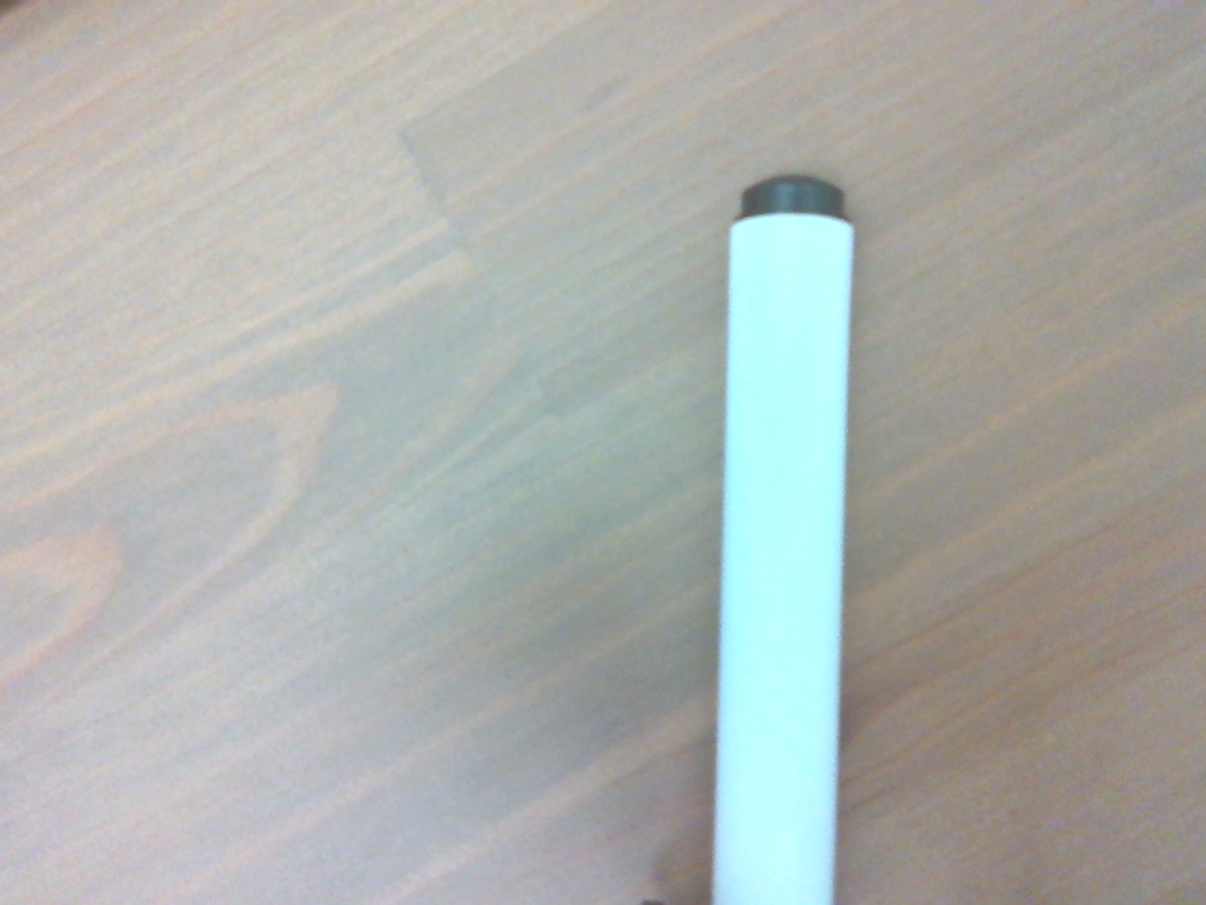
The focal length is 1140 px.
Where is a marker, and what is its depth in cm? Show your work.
Position in the image: (782, 568)
Endpoints: (721, 538), (842, 541)
Apparent size = √((842 - 721)² + (541 - 538)²) = 121 px
True size ≈ 1.4 cm
Depth = focal length · true size / apparent size = 1140 · 1.4 / 121 = 13.2 cm
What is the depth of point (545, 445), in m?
0.154
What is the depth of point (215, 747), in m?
0.156
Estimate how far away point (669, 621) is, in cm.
15.2
